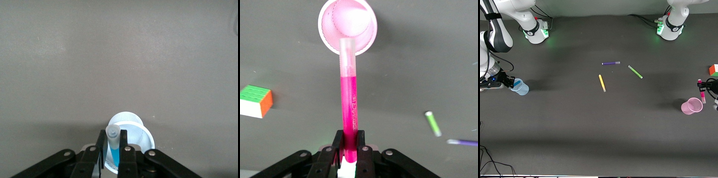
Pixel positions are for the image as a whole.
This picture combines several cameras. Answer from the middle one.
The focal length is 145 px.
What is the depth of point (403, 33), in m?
0.314
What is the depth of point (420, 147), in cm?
57.5
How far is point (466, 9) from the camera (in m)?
0.285
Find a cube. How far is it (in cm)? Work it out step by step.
Pixel: (256, 101)
Endpoints: (252, 116), (258, 87)
Span in pixels = √((258 - 252)² + (116 - 87)²) = 30 px
Actual span ≈ 8.3 cm
Depth = focal length × actual span / span in pixels = 145 × 8.3 / 30 = 40.1 cm
